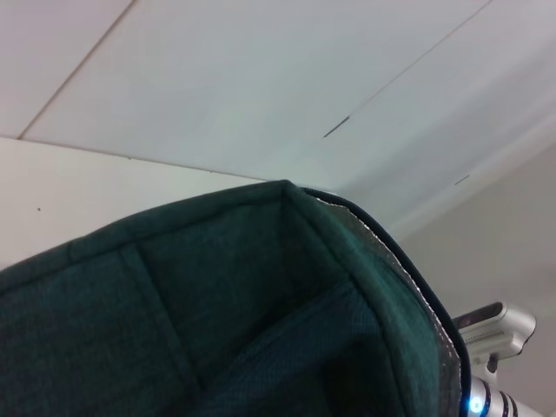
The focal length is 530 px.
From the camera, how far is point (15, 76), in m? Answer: 0.379 m.
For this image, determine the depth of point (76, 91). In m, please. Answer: 0.419 m.
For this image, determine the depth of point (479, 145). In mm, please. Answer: 1093 mm.
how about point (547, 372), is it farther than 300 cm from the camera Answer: No.
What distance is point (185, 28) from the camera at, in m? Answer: 0.410 m.
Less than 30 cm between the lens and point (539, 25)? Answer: No.
